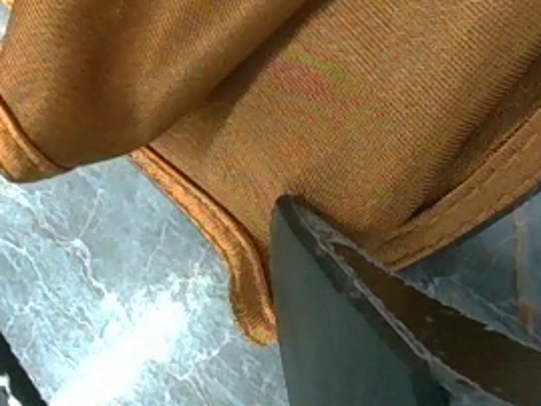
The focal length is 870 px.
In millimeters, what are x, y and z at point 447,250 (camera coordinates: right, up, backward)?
(27, -7, -145)

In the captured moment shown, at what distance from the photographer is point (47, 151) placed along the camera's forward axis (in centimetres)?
14.4

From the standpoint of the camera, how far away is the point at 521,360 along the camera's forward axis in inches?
3.51

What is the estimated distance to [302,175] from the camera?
5.94 inches

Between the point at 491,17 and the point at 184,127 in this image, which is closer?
the point at 491,17

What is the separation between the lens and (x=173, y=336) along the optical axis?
180mm

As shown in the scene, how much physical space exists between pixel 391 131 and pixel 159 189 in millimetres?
51

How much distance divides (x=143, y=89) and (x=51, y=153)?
19mm

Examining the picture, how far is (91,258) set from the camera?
0.189 metres

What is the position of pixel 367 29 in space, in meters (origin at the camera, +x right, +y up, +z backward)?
(0.015, 0.027, -0.139)

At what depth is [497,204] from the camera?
137 mm

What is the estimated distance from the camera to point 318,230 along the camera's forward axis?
0.133 metres

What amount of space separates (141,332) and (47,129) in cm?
5.9

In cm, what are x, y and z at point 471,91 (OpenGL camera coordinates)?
(2.9, 1.7, -13.2)

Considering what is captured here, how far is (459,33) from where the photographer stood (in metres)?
0.130

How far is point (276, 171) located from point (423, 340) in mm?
65

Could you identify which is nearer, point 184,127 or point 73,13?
point 73,13

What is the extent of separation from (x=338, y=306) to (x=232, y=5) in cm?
5.7

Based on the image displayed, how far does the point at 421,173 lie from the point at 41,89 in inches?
2.43

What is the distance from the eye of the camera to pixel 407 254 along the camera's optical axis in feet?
0.479

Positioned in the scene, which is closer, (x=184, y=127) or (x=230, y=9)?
(x=230, y=9)
